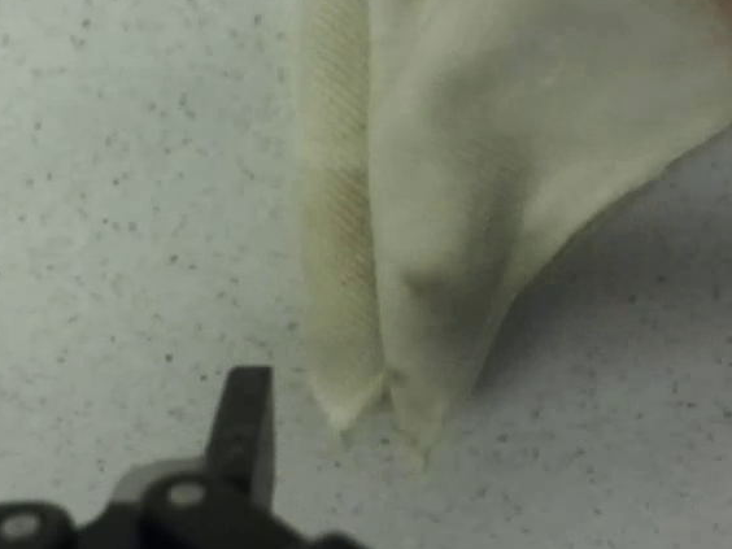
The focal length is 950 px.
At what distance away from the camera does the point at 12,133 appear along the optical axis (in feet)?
0.705

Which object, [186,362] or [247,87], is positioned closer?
[247,87]

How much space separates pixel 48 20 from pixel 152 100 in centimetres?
2.7

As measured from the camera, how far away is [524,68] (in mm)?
174

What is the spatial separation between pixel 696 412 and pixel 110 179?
17.0cm

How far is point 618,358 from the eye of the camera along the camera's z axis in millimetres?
257

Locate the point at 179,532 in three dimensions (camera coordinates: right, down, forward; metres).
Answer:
(-0.021, 0.029, 0.108)

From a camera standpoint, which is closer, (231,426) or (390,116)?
(231,426)

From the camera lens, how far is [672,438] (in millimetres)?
272

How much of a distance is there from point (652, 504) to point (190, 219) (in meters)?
0.160

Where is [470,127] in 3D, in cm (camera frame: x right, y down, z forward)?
(2.0, -2.8, 18.4)

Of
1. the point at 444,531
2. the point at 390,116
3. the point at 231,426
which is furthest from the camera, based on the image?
the point at 444,531

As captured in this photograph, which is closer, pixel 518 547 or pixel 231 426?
pixel 231 426

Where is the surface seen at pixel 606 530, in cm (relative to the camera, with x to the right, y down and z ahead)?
(7.2, 7.7, 28.8)

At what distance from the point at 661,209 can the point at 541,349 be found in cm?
4.8

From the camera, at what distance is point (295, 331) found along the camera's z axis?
0.245m

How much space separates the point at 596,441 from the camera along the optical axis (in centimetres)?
27.1

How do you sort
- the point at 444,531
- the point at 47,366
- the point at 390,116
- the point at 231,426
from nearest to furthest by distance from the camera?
the point at 231,426 → the point at 390,116 → the point at 47,366 → the point at 444,531

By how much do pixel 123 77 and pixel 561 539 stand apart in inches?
7.26

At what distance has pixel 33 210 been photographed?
0.737 feet

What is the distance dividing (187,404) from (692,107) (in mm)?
149

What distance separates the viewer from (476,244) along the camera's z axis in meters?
0.198

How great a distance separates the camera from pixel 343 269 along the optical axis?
8.83 inches
